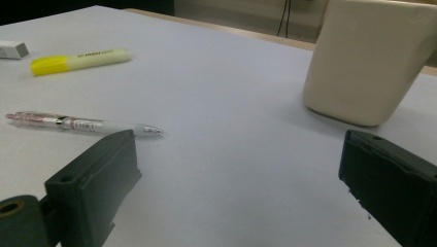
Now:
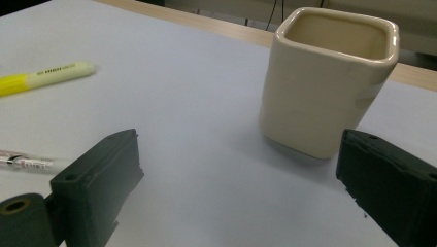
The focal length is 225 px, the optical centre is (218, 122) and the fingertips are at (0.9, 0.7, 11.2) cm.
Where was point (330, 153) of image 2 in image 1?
[378, 120]
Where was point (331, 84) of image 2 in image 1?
[390, 37]
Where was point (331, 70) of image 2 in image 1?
[392, 20]
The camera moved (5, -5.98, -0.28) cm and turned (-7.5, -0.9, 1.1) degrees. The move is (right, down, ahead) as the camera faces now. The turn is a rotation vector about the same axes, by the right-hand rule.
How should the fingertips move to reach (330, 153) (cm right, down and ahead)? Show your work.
Match in image 1: (378, 120)
Lens distortion: small
Corrected for the turn = (378, 120) rotated by (7.5, 0.9, -1.1) degrees = (385, 87)
Disparity in y = 87 - 153 = -66 px
Pixels from centre = 87 - 122 = -35 px
Depth = (focal length × move down - pixels from centre × move ahead) / disparity = (225 × (-5.98) - (-35) × (-0.28)) / (-66) = (-1345.5 - 9.8) / (-66) = -1355.3 / (-66) = 20.5 cm
Right of the camera ≈ 10.3 cm
Down from the camera ≈ 2.9 cm
Offset = (right, down, depth) - fingertips = (10.3, 2.9, 20.5) - (0.9, 0.7, 11.2) = (9.4, 2.2, 9.3) cm
If I closed now, would that point be between the fingertips? no
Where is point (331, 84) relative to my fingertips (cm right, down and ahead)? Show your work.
Match in image 1: (390, 37)
Lens distortion: small
Corrected for the turn = (390, 37) rotated by (7.5, 0.9, -1.1) degrees = (405, -4)
Disparity in y = -4 - 84 = -88 px
Pixels from centre = -4 - 122 = -126 px
Depth = (focal length × move down - pixels from centre × move ahead) / disparity = (225 × (-5.98) - (-126) × (-0.28)) / (-88) = (-1345.5 - 35.28) / (-88) = -1380.78 / (-88) = 15.7 cm
Right of the camera = (x - centre x) × depth / focal length = (331 - 218) × 15.7 / 225 = 7.9 cm
Down from the camera = (y - centre y) × depth / focal length = (84 - 122) × 15.7 / 225 = -2.7 cm
Offset = (right, down, depth) - fingertips = (7.9, -2.7, 15.7) - (0.9, 0.7, 11.2) = (7.0, -3.4, 4.5) cm
If I closed now, would that point be between the fingertips? no
